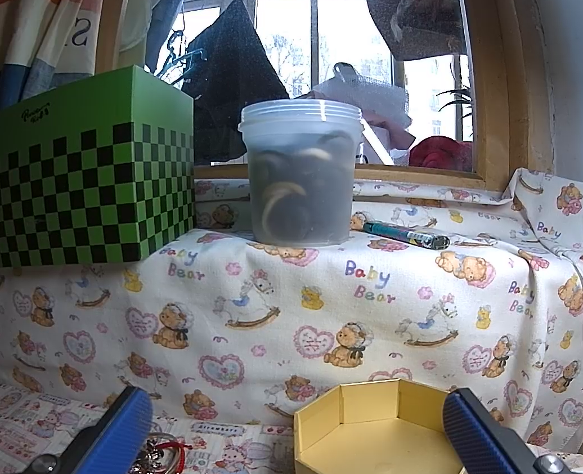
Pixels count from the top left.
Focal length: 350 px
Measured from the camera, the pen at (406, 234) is 260 millimeters away.
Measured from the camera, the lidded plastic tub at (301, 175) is 239 millimeters away.
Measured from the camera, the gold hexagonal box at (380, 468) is 188 millimeters away.
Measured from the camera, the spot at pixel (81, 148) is 198 millimeters away.
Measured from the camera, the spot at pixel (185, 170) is 305 millimeters away.
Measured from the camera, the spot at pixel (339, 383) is 245 millimeters away.
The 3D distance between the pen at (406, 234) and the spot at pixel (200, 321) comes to 170 millimeters.
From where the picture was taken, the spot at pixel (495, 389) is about 238 millimeters away.
